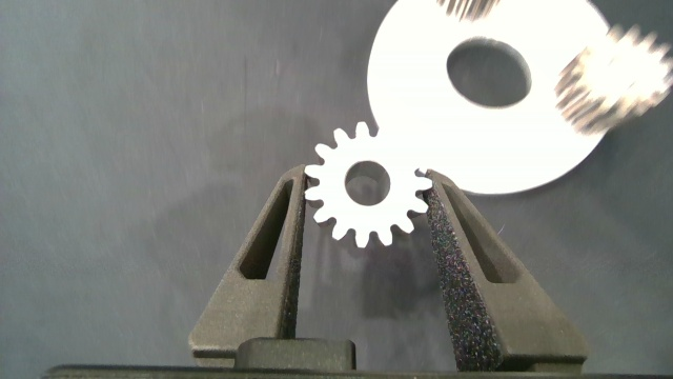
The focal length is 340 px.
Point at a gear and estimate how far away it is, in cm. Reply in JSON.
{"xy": [365, 153], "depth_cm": 11.3}
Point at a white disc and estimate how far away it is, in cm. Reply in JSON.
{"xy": [503, 148], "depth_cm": 19.5}
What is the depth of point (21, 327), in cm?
19.7
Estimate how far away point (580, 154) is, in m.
0.191
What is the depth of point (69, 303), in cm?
19.8
